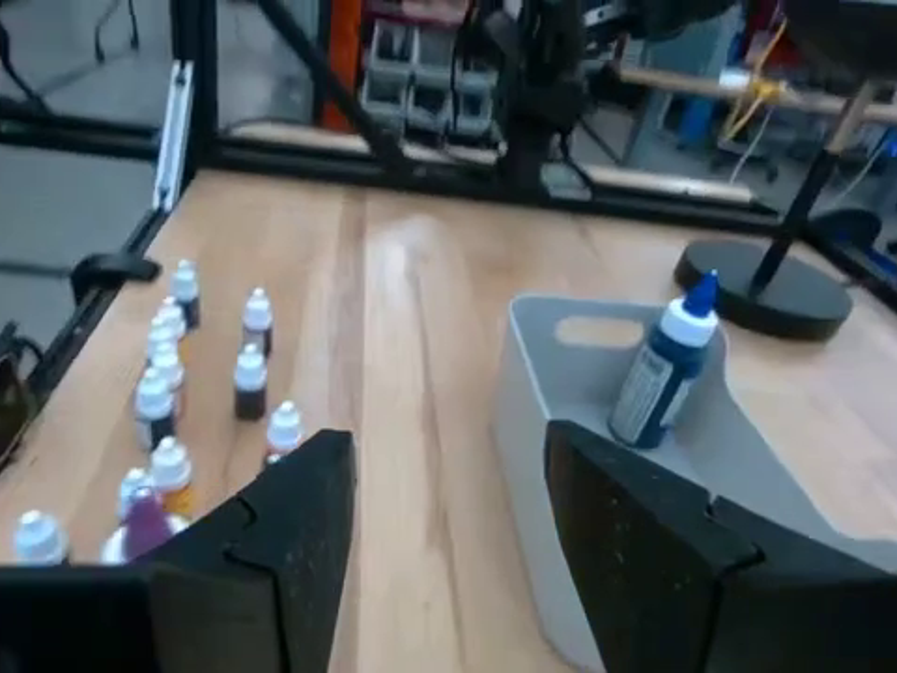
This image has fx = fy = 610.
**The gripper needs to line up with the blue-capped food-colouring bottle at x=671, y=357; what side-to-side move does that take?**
14.8 centimetres right.

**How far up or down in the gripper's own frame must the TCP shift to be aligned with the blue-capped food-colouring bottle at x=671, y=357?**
The gripper should go 7.6 centimetres down.

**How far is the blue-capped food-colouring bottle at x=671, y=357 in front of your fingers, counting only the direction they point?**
That'd be 22.5 centimetres.

